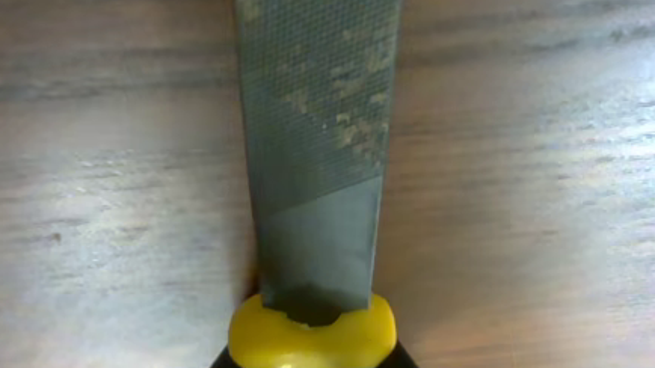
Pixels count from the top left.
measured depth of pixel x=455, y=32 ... 6.3 centimeters.
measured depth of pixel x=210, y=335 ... 9.9 centimeters.
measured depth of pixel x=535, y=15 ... 6.2 centimeters.
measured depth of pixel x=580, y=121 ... 7.2 centimeters.
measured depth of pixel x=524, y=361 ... 11.1 centimeters.
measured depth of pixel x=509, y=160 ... 7.6 centimeters.
